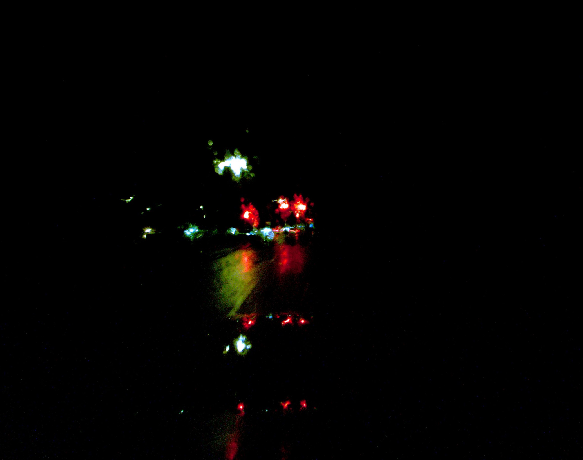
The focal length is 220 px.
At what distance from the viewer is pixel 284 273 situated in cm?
749

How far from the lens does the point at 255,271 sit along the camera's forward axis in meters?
7.54

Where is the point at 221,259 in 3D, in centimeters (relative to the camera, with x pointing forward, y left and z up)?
(1051, 357, -149)

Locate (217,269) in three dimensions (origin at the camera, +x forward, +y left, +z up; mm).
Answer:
(8177, 2941, -1513)

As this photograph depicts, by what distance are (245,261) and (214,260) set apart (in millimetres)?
1641

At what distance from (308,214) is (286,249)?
31.5 metres

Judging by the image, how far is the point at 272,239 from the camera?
56186mm

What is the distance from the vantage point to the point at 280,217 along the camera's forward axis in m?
56.4

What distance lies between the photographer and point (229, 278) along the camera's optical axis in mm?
6765

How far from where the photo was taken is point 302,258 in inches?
446

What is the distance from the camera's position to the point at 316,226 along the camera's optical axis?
153 ft

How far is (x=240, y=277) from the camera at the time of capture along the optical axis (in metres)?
6.80

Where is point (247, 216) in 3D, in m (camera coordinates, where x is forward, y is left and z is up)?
(34.70, 7.60, 1.96)

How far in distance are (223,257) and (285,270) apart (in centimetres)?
490

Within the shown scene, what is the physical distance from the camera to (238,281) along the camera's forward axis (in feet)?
21.0

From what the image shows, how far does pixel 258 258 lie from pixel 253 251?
11.3 ft

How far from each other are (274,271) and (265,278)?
809mm
